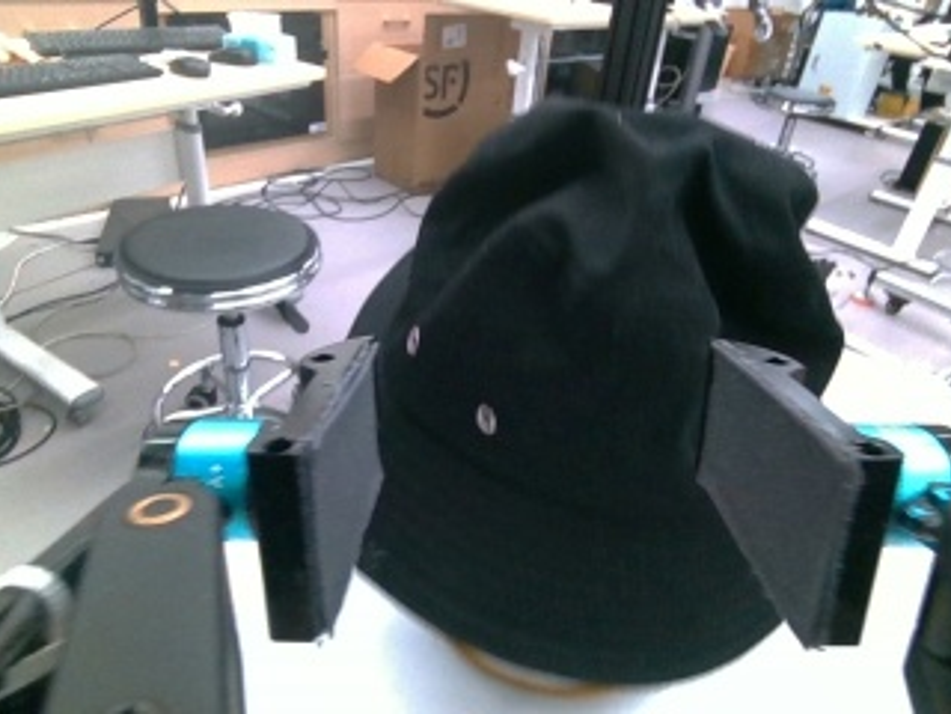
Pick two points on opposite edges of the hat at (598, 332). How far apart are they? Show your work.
Real size: about 21.0 cm
Opposite edges: (523, 664), (649, 113)
Apparent size = sqrt((649 - 523)^2 + (664 - 113)^2) = 565 px
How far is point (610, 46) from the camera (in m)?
1.310
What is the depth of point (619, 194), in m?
0.216
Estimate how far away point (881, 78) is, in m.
4.414
